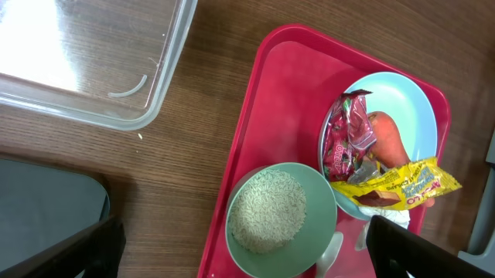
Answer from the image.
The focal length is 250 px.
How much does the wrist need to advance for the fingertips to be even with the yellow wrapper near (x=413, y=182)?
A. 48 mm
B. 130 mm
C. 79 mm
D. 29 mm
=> B
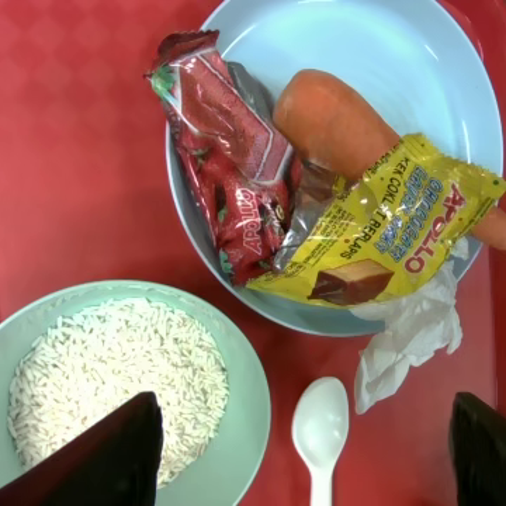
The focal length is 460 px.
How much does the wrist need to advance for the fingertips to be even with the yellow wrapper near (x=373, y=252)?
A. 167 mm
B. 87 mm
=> B
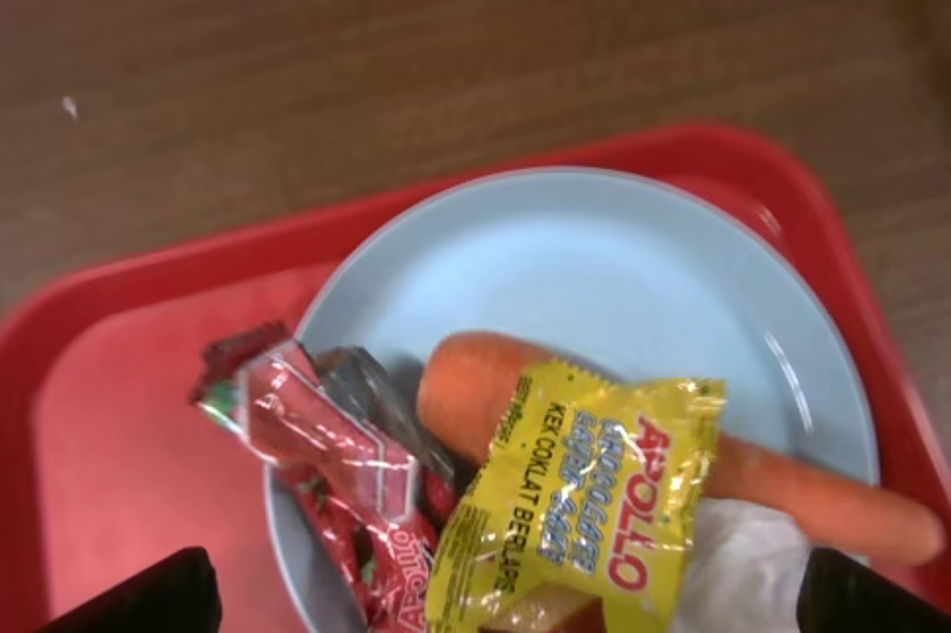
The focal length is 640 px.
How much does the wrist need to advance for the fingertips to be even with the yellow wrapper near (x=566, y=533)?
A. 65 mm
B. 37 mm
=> B
